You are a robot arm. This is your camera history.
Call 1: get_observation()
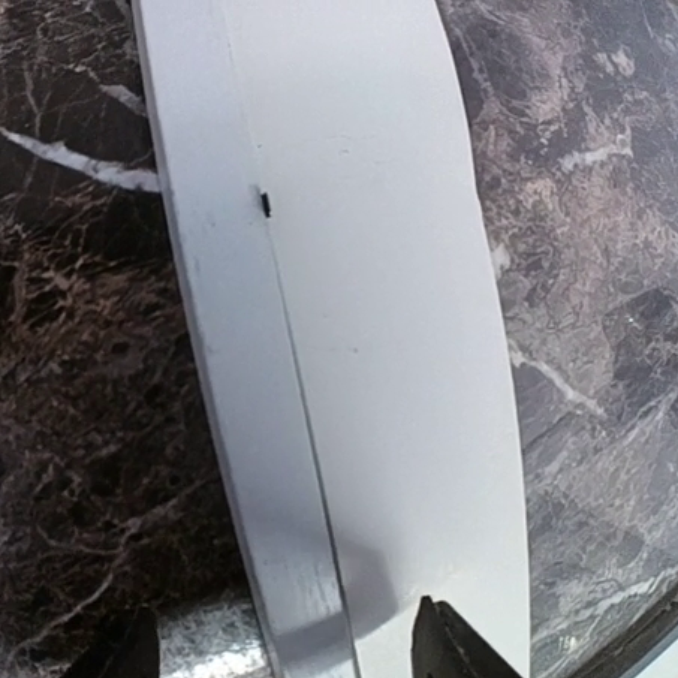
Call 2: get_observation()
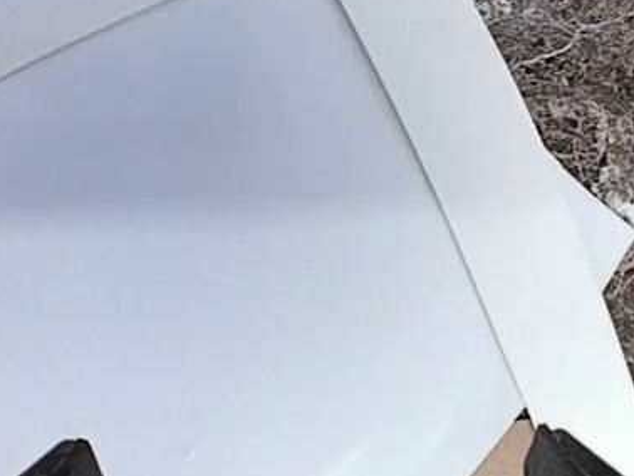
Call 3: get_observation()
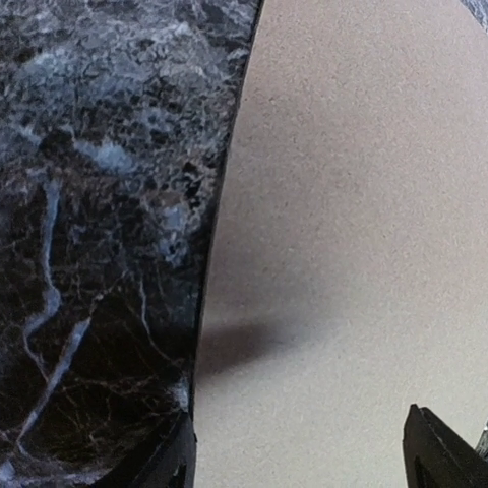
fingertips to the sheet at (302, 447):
Right: 0.1 cm, down: 4.2 cm and forward: 2.1 cm.
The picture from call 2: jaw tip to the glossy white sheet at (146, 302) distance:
12.4 cm.
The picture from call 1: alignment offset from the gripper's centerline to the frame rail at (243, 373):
Left: 0.9 cm and up: 4.4 cm.
